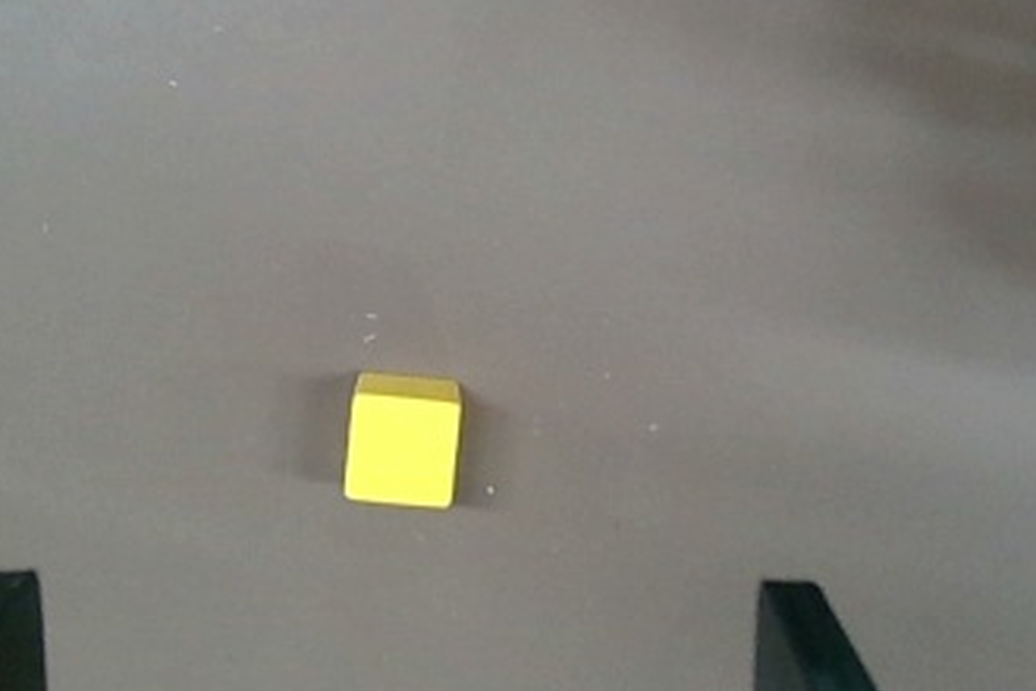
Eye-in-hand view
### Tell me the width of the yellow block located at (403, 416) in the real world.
49mm.

